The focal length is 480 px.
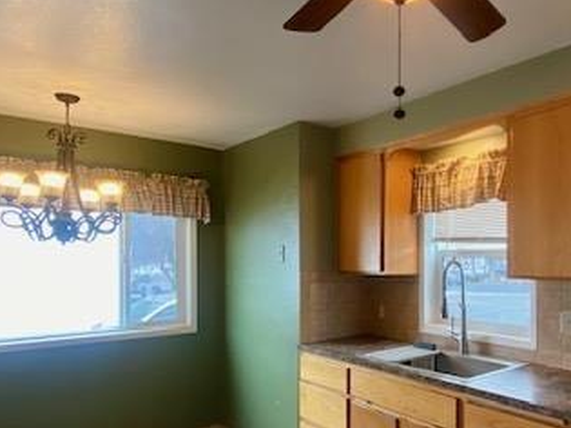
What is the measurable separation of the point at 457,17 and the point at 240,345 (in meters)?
3.23

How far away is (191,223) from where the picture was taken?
14.0 ft

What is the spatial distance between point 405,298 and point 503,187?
1.14 m

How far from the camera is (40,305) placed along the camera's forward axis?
3.82m

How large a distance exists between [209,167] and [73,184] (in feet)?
4.66

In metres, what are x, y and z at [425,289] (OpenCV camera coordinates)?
(0.94, 0.51, 3.08)

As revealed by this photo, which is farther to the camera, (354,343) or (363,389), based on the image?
(354,343)

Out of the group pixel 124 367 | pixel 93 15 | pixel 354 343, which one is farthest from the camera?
pixel 124 367

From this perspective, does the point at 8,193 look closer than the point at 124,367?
Yes

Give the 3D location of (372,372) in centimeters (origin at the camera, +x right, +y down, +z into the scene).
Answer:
(49, 89, 258)

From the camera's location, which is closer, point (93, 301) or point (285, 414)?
point (285, 414)

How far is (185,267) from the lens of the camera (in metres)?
4.26

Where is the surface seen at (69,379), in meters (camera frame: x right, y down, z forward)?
(-1.45, 1.19, 3.77)

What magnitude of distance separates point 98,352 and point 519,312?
3.00 meters

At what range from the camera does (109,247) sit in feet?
13.5

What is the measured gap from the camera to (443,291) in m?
2.97

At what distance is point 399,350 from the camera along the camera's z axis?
9.23 ft

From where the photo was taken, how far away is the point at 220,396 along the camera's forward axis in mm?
4255

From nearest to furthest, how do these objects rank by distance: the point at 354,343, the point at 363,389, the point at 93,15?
the point at 93,15 → the point at 363,389 → the point at 354,343

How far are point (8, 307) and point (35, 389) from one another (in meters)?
0.58

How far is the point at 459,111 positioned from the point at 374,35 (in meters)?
0.72

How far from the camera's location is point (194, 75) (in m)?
2.76

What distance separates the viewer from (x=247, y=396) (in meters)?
3.90
